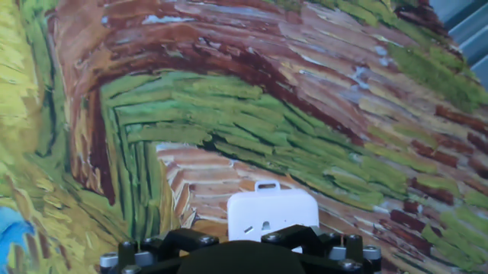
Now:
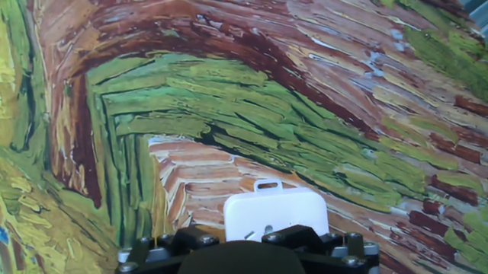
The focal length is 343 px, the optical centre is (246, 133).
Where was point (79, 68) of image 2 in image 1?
[94, 84]
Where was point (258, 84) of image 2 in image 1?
[254, 98]
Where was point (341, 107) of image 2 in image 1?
[329, 117]
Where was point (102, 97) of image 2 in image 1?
[115, 109]
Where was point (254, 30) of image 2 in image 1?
[249, 49]
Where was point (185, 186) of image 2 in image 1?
[189, 187]
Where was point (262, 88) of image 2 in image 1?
[257, 101]
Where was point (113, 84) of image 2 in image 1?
[124, 98]
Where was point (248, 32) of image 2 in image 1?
[244, 51]
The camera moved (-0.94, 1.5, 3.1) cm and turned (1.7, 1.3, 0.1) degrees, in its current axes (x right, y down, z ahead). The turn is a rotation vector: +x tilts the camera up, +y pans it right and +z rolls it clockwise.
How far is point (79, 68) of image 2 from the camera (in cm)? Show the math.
Same point in image 1: (94, 84)
Lens distortion: small
With the camera's turn undone = (94, 84) rotated by (-1.7, -1.3, -0.1) degrees = (85, 94)
Parallax in y = 94 - 68 = 26 px
Pixels from centre = 94 - 133 = -39 px
Depth = (focal length * move down - pixels from centre * move ahead) / parallax = (343 * 1.5 - (-39) * 3.1) / 26 = (514.5 - (-120.9)) / 26 = 635.4 / 26 = 24.4 cm
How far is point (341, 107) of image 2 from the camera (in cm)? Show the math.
Same point in image 1: (329, 117)
Lens distortion: small
With the camera's turn undone = (329, 117) rotated by (-1.7, -1.3, -0.1) degrees = (321, 127)
Parallax in x = 321 - 341 = -20 px
Pixels from centre = 321 - 246 = 75 px
Depth = (focal length * move right - pixels from centre * move ahead) / parallax = (343 * (-0.94) - 75 * 3.1) / (-20) = (-322.42 - 232.5) / (-20) = -554.92 / (-20) = 27.7 cm
